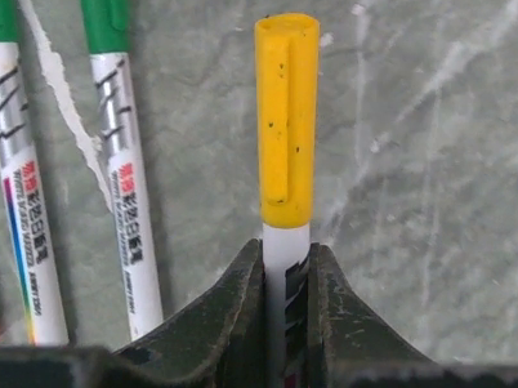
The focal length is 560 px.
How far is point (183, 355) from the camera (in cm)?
7.5
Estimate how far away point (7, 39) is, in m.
0.15
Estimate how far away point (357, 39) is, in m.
0.17
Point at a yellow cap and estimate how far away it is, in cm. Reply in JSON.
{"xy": [285, 32], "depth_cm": 9.9}
